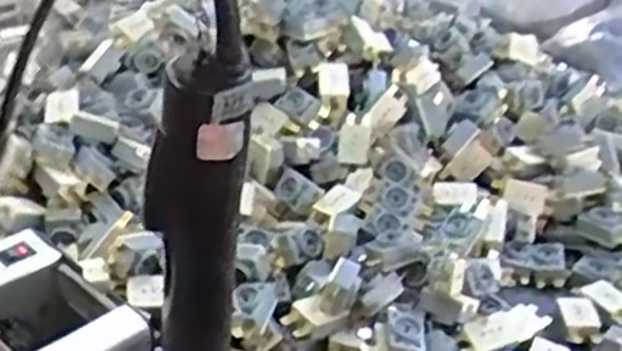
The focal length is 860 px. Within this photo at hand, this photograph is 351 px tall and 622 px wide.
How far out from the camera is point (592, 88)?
3.132 feet

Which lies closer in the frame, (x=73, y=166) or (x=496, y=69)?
(x=73, y=166)

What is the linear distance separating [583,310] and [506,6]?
741 mm

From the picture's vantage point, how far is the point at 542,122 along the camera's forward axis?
0.853 metres

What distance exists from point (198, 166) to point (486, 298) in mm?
391

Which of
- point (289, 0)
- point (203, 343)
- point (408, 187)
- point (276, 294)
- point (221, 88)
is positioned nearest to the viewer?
point (221, 88)

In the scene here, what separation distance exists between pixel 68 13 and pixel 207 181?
76.0 cm

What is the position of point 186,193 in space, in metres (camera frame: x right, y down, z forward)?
(-0.056, 0.008, 0.382)

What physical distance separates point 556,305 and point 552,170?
0.147 metres

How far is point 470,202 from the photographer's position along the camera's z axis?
76.1 centimetres

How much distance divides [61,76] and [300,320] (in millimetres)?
316

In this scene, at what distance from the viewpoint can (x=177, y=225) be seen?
0.392 meters

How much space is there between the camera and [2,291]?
1.613 feet

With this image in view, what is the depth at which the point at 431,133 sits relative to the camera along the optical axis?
815mm

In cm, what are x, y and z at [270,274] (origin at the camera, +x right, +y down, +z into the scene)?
(-3.0, 7.4, 64.4)

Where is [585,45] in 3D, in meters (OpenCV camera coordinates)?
(0.362, -0.172, 1.157)

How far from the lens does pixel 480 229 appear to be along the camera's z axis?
74.8 centimetres

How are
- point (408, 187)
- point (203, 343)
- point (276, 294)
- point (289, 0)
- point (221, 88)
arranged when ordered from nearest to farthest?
1. point (221, 88)
2. point (203, 343)
3. point (276, 294)
4. point (408, 187)
5. point (289, 0)

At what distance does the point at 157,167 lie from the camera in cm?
37.8

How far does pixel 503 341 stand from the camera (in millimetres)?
648

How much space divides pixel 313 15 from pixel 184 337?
1.511 ft

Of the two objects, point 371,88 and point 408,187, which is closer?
point 408,187

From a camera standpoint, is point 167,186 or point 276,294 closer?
point 167,186
